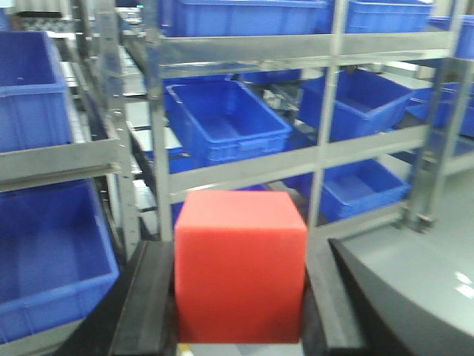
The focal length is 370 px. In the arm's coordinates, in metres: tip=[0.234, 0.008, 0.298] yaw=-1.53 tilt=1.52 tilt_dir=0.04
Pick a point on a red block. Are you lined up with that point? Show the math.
Red block: pixel (241, 267)
Spot straight below the gripper: (235, 258)
Error right in the image ~ 0.001 m
Error up in the image ~ -0.014 m
Image right, in the arm's axes = (cos(yaw), sin(yaw)) = (cos(-1.53), sin(-1.53)) = (0.041, -0.999)
Image up, in the arm's axes = (-sin(yaw), cos(yaw)) = (0.999, 0.041)
Move = error right * image right + error up * image up = 0.001 * (0.041, -0.999) + (-0.014) * (0.999, 0.041) = (-0.014, -0.002) m
New position = tip + move = (0.234, 0.008) + (-0.014, -0.002) = (0.220, 0.006) m
Length of the move = sqrt((-0.014)**2 + (-0.002)**2) = 0.014 m
Lined up (within 0.02 m)? 0.014 < 0.02, so yes
